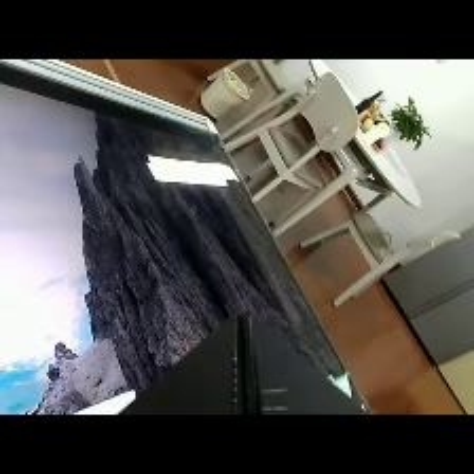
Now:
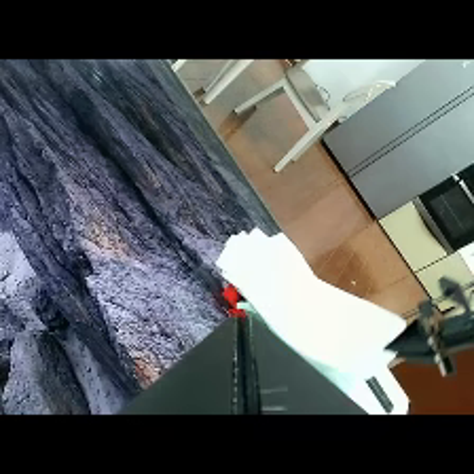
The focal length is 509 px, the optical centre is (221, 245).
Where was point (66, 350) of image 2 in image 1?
on the gripper
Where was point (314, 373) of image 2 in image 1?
on the gripper
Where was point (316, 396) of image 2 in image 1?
on the gripper
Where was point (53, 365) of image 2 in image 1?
on the gripper
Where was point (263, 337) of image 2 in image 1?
on the gripper
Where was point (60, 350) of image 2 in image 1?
on the gripper
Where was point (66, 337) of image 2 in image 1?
on the gripper
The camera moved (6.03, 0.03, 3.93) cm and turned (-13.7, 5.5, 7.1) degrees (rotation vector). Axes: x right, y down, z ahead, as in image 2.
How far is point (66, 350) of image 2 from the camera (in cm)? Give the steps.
Same point in image 1: it moves with the camera, so can't triangulate
Estimated depth ≈ 14.1 cm
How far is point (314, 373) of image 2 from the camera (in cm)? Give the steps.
Same point in image 1: it moves with the camera, so can't triangulate
Estimated depth ≈ 12.8 cm
